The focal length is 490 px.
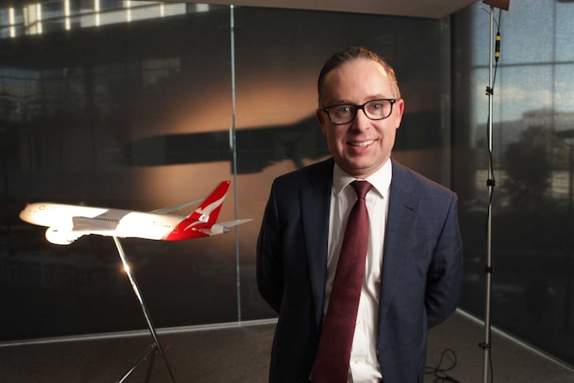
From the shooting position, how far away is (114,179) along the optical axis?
3.96 meters

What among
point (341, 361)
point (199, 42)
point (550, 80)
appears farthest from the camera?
point (199, 42)

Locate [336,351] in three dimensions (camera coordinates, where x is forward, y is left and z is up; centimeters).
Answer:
(120, -12, -39)

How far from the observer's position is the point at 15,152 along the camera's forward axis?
3.82m

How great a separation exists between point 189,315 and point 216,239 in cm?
68

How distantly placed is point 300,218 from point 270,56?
3.12 meters

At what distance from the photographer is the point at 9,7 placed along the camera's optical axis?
376 cm

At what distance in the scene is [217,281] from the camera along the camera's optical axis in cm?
420

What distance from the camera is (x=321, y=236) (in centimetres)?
126

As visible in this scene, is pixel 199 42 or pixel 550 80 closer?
pixel 550 80

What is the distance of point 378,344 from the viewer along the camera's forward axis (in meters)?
1.22

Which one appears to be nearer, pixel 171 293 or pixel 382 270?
pixel 382 270

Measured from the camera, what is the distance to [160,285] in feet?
13.4

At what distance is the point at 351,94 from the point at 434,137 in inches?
144

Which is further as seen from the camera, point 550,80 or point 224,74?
point 224,74

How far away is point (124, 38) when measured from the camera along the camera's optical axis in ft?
12.9

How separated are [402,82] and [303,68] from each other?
932 millimetres

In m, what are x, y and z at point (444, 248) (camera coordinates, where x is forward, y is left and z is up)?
(1.34, -0.43, -0.16)

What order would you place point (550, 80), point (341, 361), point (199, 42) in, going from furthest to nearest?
point (199, 42) > point (550, 80) > point (341, 361)

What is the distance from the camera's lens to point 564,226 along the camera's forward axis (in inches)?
127

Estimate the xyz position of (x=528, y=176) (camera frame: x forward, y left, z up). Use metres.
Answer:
(3.53, -1.75, 0.11)

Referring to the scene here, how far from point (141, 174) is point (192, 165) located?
40 centimetres

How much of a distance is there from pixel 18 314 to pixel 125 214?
7.18ft
